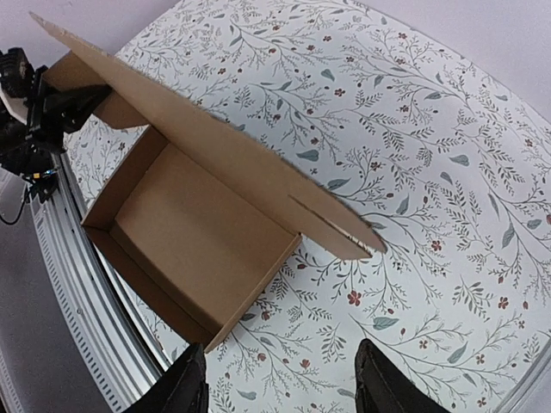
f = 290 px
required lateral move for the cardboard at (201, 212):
left
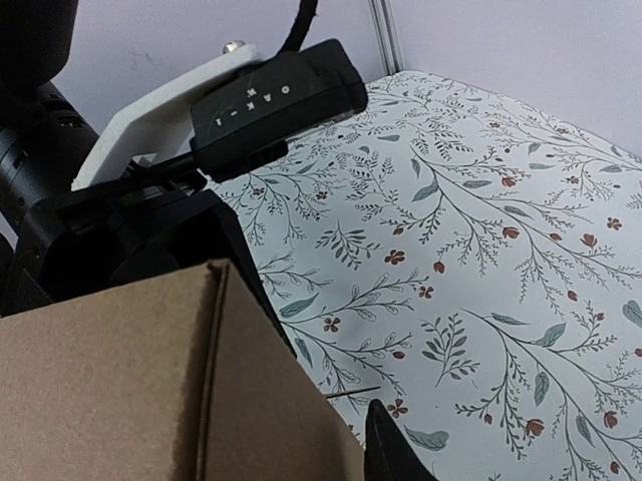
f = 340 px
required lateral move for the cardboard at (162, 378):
left
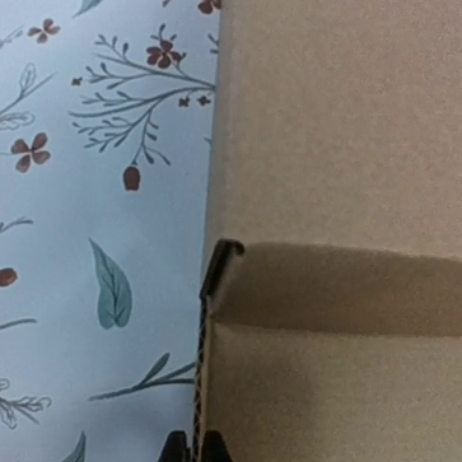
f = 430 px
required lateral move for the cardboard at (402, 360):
right
